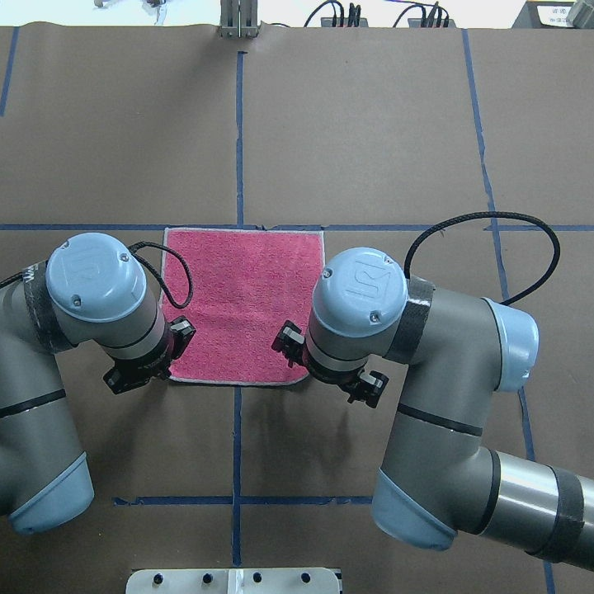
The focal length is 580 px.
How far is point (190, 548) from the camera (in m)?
0.736
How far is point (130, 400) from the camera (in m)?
0.803
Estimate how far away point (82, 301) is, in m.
0.476
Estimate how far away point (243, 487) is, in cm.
76.2
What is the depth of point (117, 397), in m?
0.806
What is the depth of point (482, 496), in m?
0.476
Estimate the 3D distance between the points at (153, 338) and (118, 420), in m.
0.245
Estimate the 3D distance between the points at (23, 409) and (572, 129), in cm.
95.6
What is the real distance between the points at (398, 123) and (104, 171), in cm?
49.5
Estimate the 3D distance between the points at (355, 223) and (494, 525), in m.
0.521
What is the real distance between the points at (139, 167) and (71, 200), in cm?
12.1
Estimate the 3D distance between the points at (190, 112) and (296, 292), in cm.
55.6
